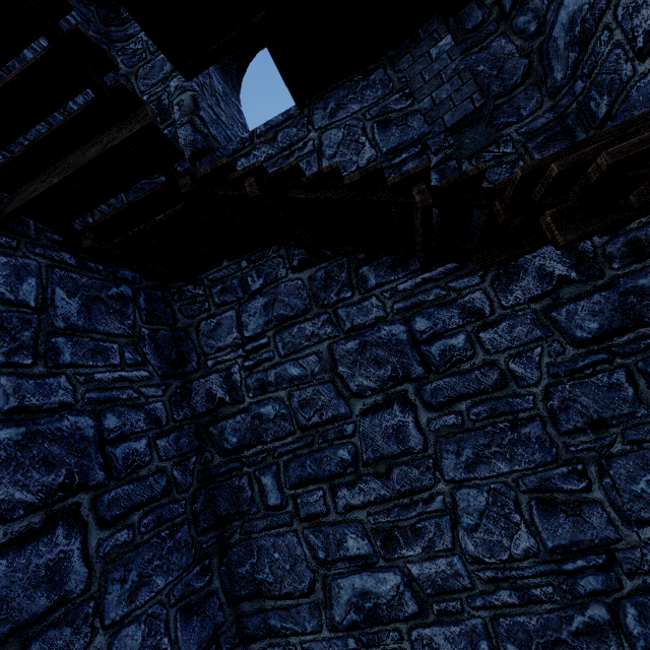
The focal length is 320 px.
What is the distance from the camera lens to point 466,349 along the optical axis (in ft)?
12.7

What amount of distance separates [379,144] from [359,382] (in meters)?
3.28

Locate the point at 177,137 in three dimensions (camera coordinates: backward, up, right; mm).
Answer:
(-5641, 3252, -2565)

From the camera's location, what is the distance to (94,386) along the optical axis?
12.0ft

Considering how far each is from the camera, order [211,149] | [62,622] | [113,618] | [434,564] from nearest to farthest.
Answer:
[62,622] → [113,618] → [434,564] → [211,149]

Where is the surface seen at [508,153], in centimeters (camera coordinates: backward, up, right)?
(-400, 211, 226)

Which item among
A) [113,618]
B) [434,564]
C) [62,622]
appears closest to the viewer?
[62,622]

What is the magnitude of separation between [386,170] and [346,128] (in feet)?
3.04

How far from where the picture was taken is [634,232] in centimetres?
338

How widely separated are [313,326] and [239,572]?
342cm

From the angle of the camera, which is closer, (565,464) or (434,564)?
(565,464)

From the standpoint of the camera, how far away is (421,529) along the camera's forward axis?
3801mm

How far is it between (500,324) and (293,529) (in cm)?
367

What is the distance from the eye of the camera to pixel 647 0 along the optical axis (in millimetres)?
2514

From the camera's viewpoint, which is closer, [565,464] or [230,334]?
[565,464]

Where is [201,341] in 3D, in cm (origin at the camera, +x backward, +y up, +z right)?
(-500, -26, -190)

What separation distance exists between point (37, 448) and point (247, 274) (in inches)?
121

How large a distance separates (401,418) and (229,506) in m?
2.70

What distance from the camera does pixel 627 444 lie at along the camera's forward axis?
3332 mm

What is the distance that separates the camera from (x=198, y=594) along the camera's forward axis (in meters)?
3.93

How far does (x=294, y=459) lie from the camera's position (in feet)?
14.3

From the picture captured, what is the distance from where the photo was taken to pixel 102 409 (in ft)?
12.0
